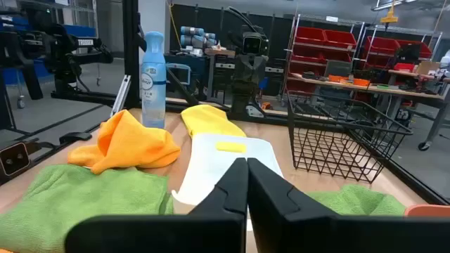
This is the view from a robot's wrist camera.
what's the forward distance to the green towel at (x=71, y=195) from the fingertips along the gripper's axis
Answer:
Only counting the approach direction, the green towel at (x=71, y=195) is forward of the fingertip plane by 164 mm.
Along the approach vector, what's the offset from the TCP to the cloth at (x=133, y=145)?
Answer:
The approach depth from the fingertips to the cloth at (x=133, y=145) is about 254 mm.
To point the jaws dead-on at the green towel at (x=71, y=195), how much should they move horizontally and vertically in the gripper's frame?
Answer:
For the TCP to aim directly at the green towel at (x=71, y=195), the required in-plane correction is 226 mm to the left and 143 mm down.
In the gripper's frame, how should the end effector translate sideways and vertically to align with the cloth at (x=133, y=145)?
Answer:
In the end effector's frame, pointing the fingers straight at the cloth at (x=133, y=145) calls for a shift of 168 mm to the left and 108 mm down.
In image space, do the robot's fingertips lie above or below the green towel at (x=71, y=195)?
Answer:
The robot's fingertips appear above the green towel at (x=71, y=195) in the image.
